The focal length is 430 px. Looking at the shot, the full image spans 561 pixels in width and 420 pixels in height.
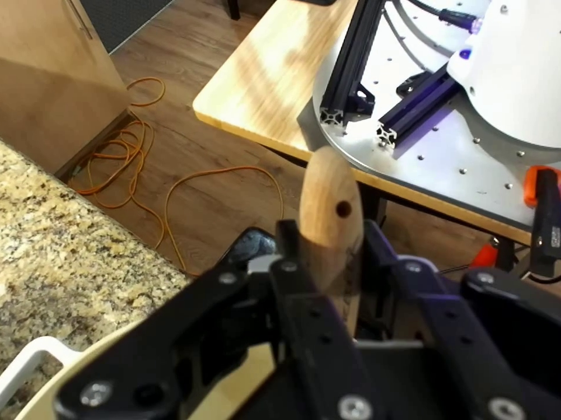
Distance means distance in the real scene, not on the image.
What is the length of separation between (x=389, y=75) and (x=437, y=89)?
2.59 inches

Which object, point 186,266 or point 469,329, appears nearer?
point 469,329

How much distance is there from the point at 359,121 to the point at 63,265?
355 millimetres

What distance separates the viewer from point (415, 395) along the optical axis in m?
0.084

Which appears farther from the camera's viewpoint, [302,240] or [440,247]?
[440,247]

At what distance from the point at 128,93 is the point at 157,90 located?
0.193m

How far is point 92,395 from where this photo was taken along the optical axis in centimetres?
7.8

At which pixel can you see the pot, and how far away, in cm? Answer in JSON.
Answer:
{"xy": [35, 359], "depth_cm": 23.6}

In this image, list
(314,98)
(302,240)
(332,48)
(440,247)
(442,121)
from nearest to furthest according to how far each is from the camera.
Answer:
(302,240) → (442,121) → (314,98) → (332,48) → (440,247)

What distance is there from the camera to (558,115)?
0.368m

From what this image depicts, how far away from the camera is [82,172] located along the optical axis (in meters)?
1.628

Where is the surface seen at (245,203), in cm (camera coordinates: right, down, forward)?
(-12.2, -2.1, 147.8)

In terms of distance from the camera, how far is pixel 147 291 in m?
0.429

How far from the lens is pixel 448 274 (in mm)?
1289

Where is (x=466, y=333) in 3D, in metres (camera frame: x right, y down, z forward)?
(0.039, 0.026, 0.094)

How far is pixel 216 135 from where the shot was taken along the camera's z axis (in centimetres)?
165.8

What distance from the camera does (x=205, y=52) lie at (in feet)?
6.337

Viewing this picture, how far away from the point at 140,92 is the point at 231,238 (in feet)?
2.832
